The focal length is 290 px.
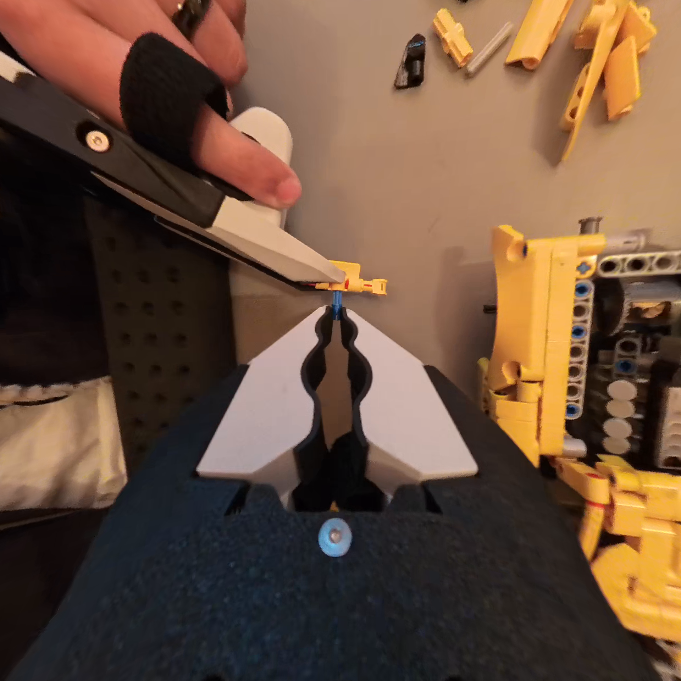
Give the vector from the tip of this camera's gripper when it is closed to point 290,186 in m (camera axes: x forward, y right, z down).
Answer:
(-0.035, -0.020, -0.048)

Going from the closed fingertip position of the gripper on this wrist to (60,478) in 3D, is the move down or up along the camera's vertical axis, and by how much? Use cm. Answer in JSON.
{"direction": "down", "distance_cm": 12.5}

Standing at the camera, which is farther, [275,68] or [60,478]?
[60,478]

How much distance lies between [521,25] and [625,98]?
59 millimetres

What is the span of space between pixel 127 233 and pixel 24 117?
0.12 m

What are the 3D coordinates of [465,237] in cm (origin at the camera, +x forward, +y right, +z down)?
(15.4, 6.7, -5.5)

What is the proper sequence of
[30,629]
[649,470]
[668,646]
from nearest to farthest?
1. [649,470]
2. [668,646]
3. [30,629]

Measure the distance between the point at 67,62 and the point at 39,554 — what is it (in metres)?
0.28

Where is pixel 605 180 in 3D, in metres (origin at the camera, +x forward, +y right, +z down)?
(0.134, 0.125, -0.075)

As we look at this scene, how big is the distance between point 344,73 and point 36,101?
0.14 metres

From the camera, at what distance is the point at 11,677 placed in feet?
0.13

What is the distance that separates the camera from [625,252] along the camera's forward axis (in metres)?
0.11

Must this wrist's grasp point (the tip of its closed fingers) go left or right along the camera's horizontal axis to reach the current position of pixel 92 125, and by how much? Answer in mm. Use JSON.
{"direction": "left", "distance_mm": 73}

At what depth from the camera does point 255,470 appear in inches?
2.51

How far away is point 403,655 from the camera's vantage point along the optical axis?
0.124 ft

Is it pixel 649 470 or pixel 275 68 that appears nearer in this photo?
pixel 649 470

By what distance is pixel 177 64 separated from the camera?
0.09 meters

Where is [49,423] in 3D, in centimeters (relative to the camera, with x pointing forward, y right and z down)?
(22.0, -22.4, 6.4)

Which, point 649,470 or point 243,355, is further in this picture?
point 243,355

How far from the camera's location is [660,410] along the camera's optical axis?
0.11m

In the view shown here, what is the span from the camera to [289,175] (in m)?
0.12

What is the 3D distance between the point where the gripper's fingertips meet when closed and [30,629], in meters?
0.28

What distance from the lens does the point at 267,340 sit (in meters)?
0.20

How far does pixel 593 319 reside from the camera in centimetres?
13.2

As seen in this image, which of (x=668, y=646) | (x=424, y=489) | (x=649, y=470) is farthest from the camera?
(x=668, y=646)

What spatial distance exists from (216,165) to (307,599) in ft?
0.41

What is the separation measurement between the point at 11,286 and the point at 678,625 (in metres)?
0.37
